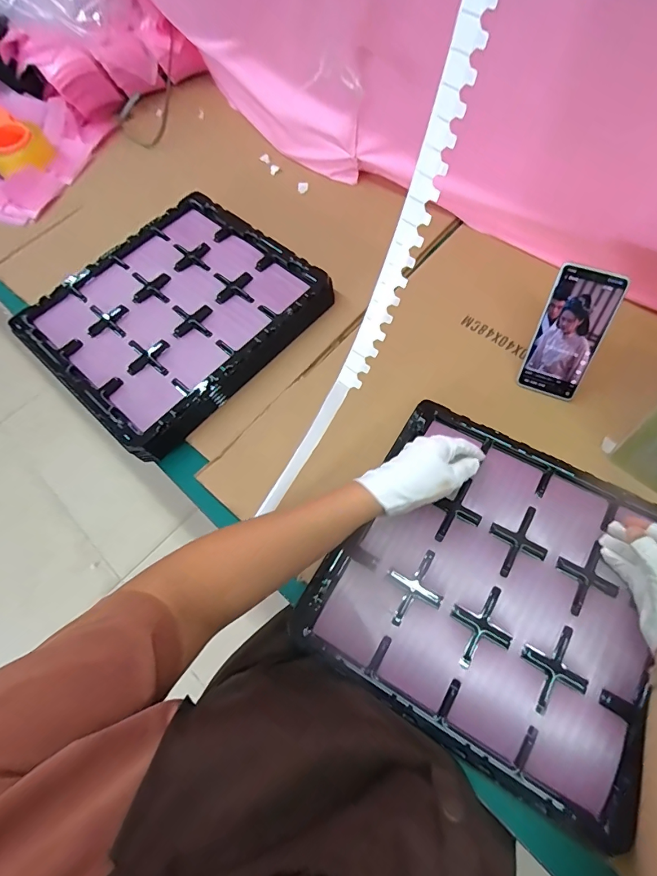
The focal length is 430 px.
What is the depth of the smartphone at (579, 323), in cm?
54.9
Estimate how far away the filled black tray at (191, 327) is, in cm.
67.2
